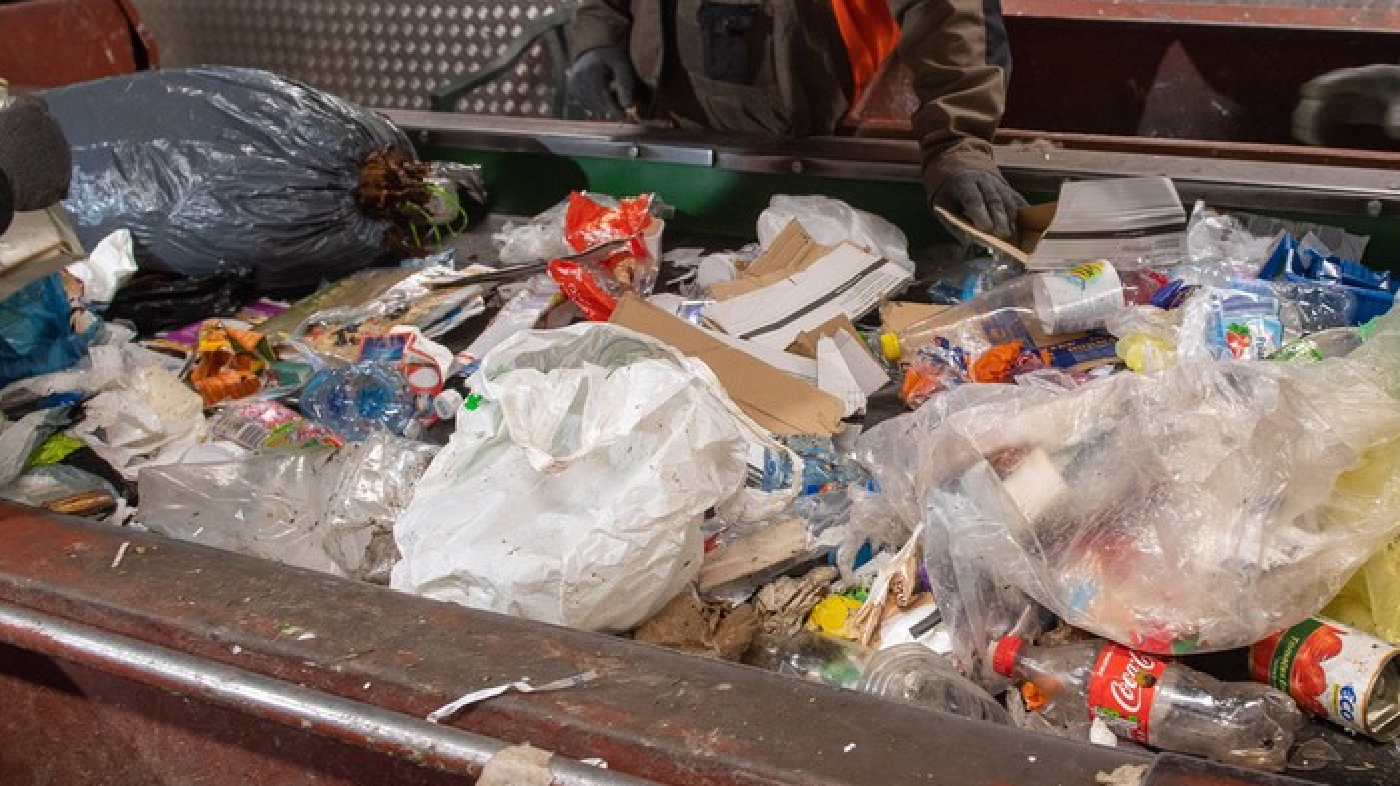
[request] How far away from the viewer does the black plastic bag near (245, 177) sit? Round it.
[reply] 2.1 m.
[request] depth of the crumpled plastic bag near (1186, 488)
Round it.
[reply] 1.3 m.
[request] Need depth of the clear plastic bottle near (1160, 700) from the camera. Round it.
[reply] 1.2 m.
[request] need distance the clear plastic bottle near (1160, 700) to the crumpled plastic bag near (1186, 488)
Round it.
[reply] 0.2 m.
